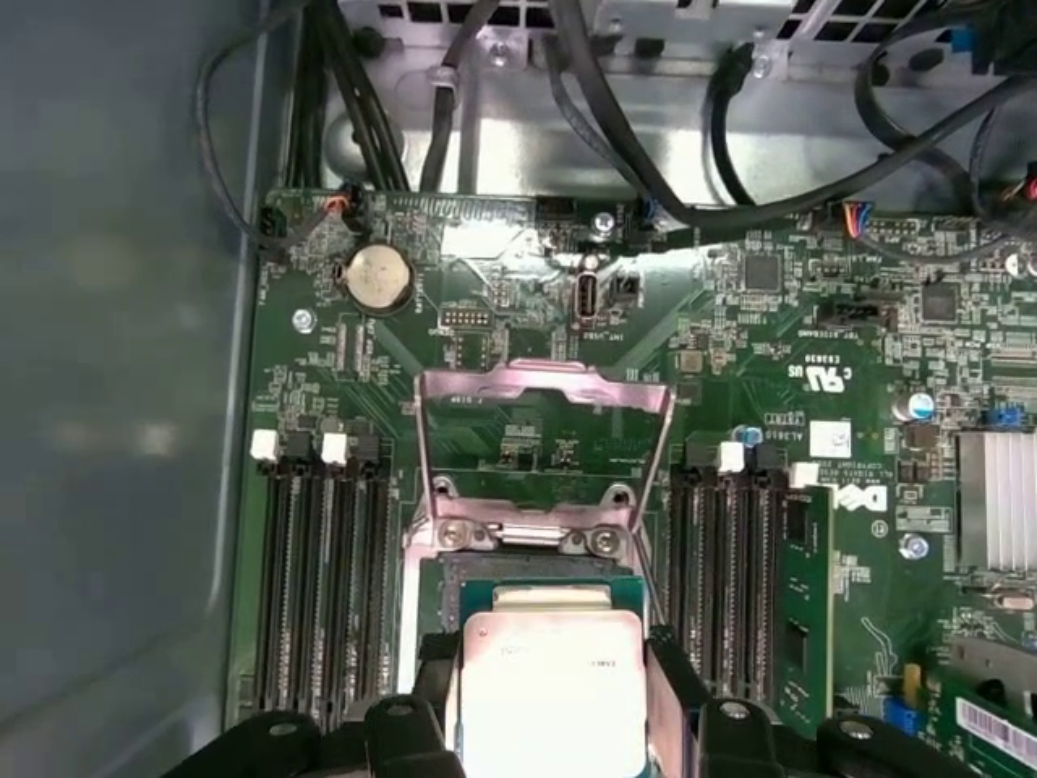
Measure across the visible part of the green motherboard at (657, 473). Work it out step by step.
Real size ≈ 22.0 cm
Edge pixels: (251, 453), (996, 490)
Size in pixels = √((996 - 251)² + (490 - 453)²) = 746 px
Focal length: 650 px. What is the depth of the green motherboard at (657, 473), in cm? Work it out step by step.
Depth = focal length · real size / size in pixels = 650 · 22.0 / 746 = 19.2 cm
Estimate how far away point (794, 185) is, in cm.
22.3
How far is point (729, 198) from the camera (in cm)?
22.2
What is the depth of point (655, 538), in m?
0.199
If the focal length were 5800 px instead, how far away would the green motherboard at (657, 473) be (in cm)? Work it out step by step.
Depth = focal length · real size / size in pixels = 5800 · 22.0 / 746 = 171.0 cm
